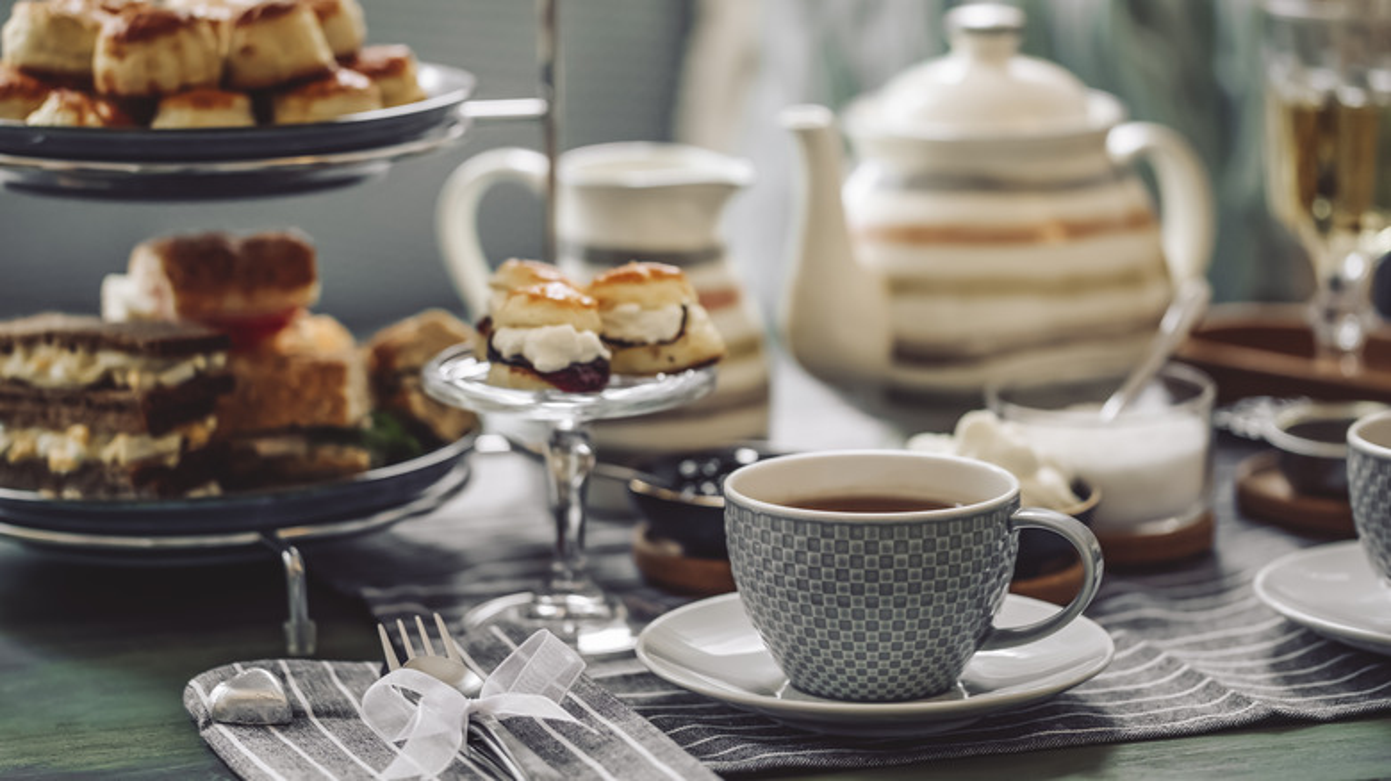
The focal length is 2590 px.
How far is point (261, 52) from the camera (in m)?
0.97
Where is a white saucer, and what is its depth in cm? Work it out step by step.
Position in the image: (765, 690)
Endpoints: (641, 658), (1101, 669)
Apparent size = √((1101 - 641)² + (669 - 658)²) = 460 px
Real size ≈ 15.2 cm
Distance from the camera = focal length · real size / apparent size = 2590 · 15.2 / 460 = 85.6 cm
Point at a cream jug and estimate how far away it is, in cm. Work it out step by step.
Position in the image: (621, 232)
Endpoints: (525, 150), (767, 432)
Apparent size = √((767 - 525)² + (432 - 150)²) = 372 px
Real size ≈ 15.7 cm
Distance from the camera = focal length · real size / apparent size = 2590 · 15.7 / 372 = 109.3 cm
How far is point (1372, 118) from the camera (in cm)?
113.6
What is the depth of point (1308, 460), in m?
1.04
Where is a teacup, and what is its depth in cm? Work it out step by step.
Position in the image: (885, 566)
Endpoints: (732, 559), (1099, 576)
Apparent size = √((1099 - 732)² + (576 - 559)²) = 367 px
Real size ≈ 11.8 cm
Distance from the camera = focal length · real size / apparent size = 2590 · 11.8 / 367 = 83.3 cm
